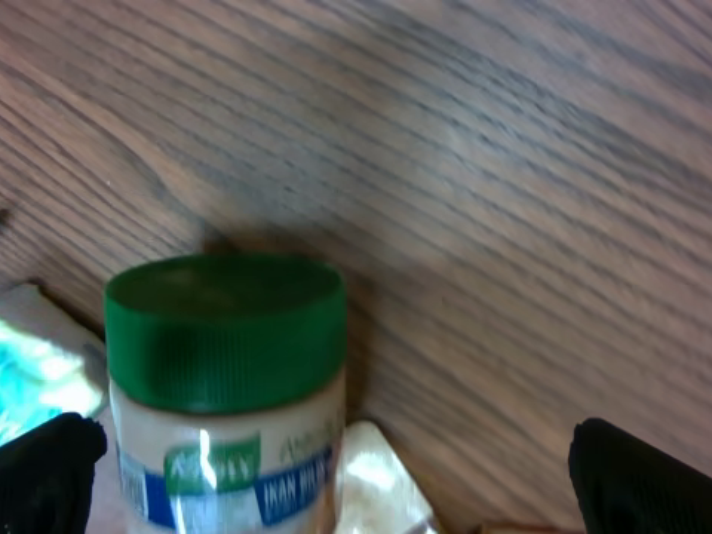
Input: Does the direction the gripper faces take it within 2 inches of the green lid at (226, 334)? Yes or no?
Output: yes
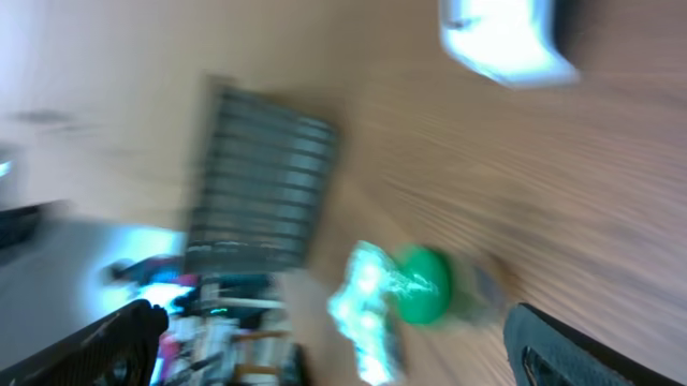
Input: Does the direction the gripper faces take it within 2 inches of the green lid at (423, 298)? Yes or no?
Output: no
